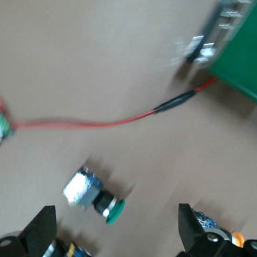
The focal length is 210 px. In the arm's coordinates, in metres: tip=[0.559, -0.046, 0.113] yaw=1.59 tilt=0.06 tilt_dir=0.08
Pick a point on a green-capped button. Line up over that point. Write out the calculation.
Green-capped button: pixel (90, 192)
Where the gripper would land: (123, 162)
Offset right in the picture ≈ -0.044 m
Offset up in the picture ≈ -0.030 m
Picture right, in the arm's axes = (cos(yaw), sin(yaw)) = (cos(1.59), sin(1.59)) = (-0.019, 1.000)
Picture up, in the arm's axes = (-sin(yaw), cos(yaw)) = (-1.000, -0.019)
Move = offset right × picture right + offset up × picture up = -0.044 × (-0.019, 1.000) + (-0.030) × (-1.000, -0.019) = (0.031, -0.043) m
Goal = tip + move = (0.559, -0.046) + (0.031, -0.043) = (0.590, -0.089) m
Distance to move = √(0.031² + (-0.043)²) = 0.053 m
Lined up to begin with (within 0.02 m)? 0.053 ≥ 0.02, so no
